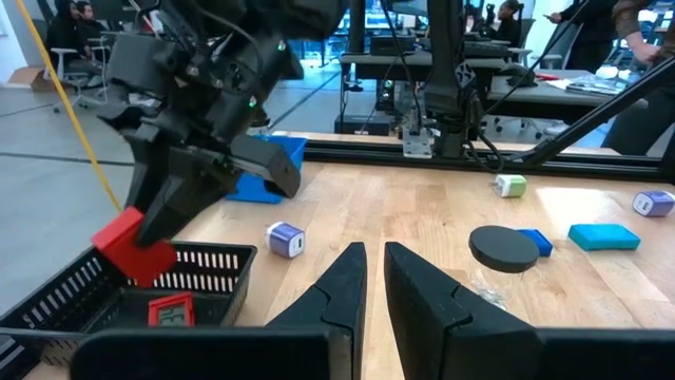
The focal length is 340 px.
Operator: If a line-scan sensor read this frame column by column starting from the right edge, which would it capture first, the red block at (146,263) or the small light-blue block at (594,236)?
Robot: The small light-blue block.
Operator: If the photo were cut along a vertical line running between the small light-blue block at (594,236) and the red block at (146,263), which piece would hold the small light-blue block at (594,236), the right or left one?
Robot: Right.
